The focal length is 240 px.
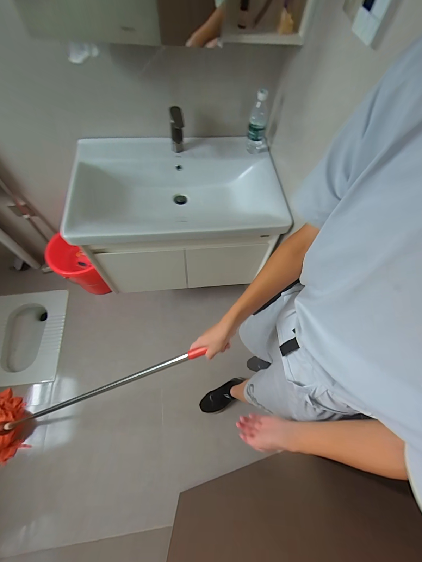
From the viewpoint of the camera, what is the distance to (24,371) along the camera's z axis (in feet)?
4.469

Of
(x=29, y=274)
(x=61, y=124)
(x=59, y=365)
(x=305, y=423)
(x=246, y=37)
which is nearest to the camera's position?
(x=305, y=423)

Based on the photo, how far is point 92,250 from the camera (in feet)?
3.044

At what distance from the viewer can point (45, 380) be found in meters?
1.376

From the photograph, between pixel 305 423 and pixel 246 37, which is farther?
pixel 246 37

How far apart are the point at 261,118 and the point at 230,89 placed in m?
0.156

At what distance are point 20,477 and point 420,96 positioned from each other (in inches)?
73.35

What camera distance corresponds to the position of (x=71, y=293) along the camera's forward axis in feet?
5.157

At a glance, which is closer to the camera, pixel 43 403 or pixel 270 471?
pixel 270 471

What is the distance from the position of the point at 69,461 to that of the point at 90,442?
0.119 m

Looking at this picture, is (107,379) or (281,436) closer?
(281,436)

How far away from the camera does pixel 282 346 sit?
0.562 metres

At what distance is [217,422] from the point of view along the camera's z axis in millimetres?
1251

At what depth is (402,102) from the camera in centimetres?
20.8

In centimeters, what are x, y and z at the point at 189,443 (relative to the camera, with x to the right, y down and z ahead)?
(-11.0, 85.2, 123.1)

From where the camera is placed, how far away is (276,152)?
100.3 centimetres

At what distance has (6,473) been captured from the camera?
47.01 inches

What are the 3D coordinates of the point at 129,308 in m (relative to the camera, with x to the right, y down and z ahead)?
(-0.469, 0.162, 1.385)

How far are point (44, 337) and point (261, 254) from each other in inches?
54.20

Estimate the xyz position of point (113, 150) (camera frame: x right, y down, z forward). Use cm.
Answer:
(-38.5, -51.6, 96.9)

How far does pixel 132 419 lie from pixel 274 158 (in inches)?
58.42

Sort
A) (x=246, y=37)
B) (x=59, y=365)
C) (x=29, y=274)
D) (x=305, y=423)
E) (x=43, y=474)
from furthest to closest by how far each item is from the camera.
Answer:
(x=29, y=274), (x=59, y=365), (x=43, y=474), (x=246, y=37), (x=305, y=423)

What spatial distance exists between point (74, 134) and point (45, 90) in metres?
0.203
